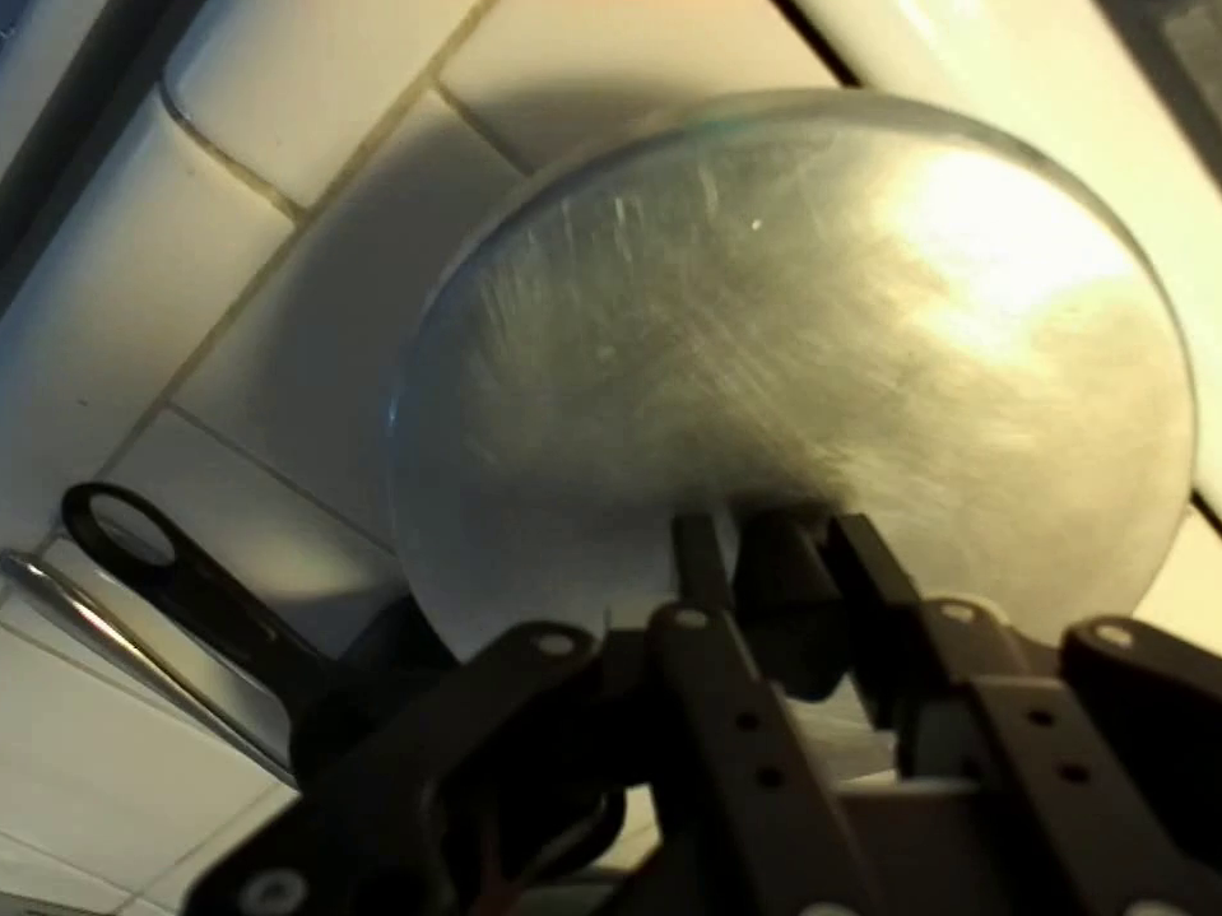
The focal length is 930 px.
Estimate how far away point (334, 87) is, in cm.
19.2
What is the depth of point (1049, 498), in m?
0.168
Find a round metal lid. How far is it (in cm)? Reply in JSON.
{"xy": [814, 306], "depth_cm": 15.0}
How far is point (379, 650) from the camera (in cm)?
25.5
